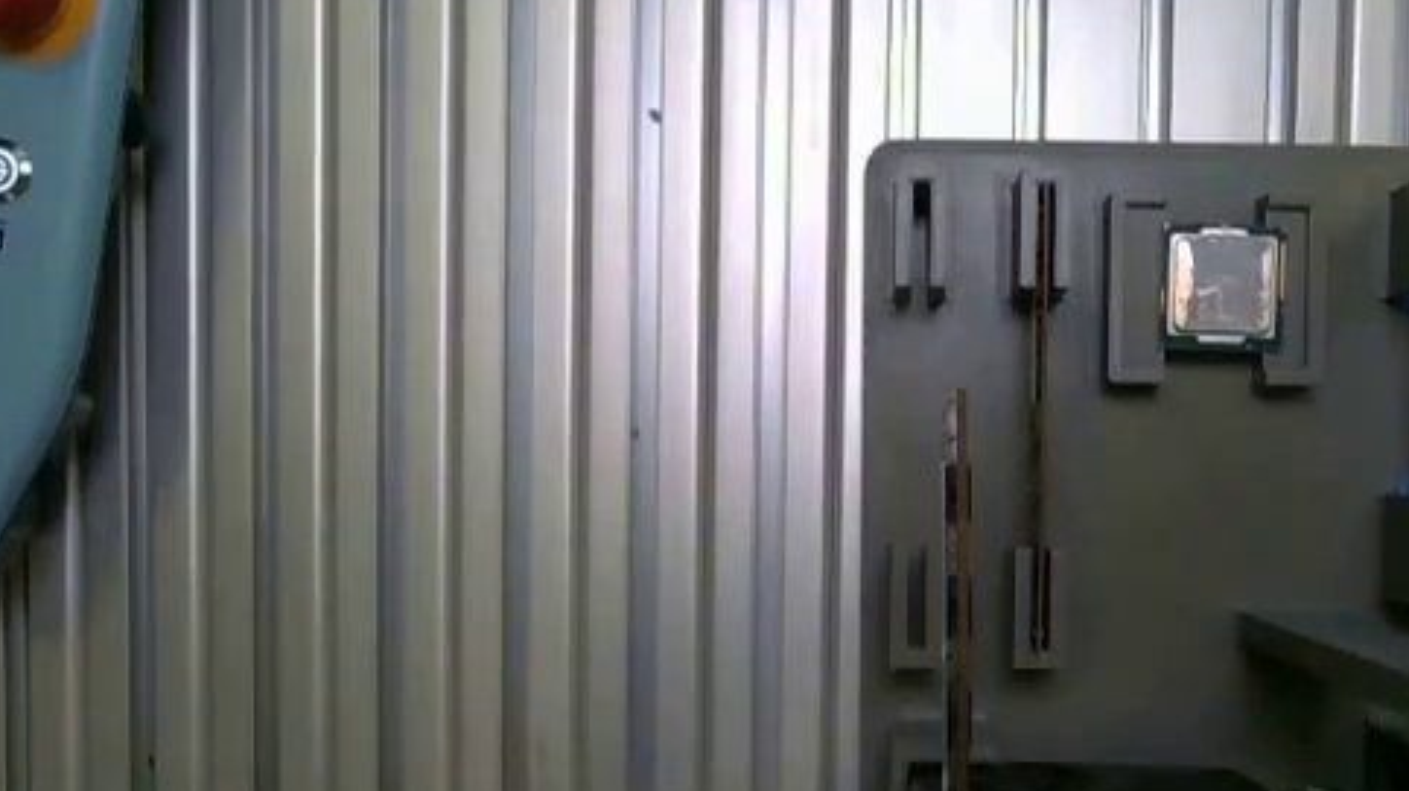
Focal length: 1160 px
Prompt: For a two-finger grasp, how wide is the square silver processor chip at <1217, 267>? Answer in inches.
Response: 1.3 in wide.

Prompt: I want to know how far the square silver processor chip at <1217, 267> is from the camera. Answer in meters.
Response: Around 0.337 m.

